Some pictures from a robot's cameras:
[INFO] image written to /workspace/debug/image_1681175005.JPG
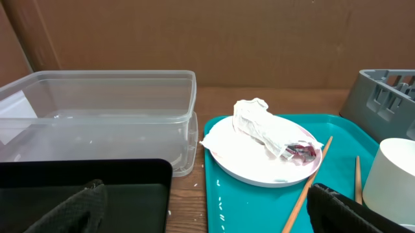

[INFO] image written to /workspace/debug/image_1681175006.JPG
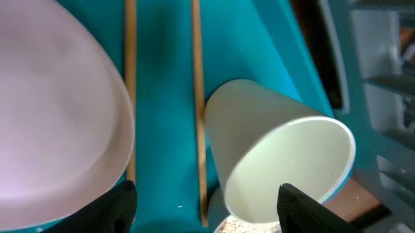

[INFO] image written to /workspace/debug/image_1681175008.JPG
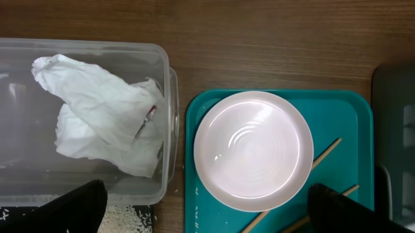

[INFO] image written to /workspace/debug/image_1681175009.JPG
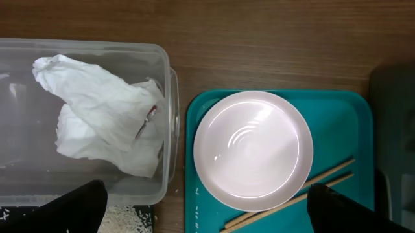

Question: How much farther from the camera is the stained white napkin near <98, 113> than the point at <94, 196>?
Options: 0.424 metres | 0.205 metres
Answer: 0.205 metres

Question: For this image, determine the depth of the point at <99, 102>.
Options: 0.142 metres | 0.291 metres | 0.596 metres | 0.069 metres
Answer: 0.291 metres

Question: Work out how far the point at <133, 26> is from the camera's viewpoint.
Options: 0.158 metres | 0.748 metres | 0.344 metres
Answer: 0.344 metres

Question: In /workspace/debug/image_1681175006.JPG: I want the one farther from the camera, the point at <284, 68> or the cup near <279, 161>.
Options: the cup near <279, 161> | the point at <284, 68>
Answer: the point at <284, 68>

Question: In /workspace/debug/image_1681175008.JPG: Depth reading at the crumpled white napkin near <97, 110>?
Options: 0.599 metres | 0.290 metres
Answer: 0.290 metres

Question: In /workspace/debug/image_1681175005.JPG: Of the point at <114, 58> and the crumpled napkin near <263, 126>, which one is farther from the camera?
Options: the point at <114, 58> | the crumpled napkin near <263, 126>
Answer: the point at <114, 58>

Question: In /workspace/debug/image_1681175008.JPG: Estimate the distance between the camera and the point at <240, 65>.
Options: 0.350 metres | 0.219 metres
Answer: 0.350 metres

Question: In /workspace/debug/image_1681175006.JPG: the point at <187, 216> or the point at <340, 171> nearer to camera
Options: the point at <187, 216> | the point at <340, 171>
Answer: the point at <340, 171>

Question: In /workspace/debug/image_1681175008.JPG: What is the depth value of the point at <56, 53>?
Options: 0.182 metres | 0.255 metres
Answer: 0.255 metres

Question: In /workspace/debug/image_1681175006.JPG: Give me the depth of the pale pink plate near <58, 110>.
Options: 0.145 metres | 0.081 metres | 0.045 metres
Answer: 0.145 metres

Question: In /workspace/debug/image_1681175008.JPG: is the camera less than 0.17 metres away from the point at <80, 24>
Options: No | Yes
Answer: No

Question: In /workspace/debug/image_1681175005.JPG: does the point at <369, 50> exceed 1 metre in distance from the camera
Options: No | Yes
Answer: No

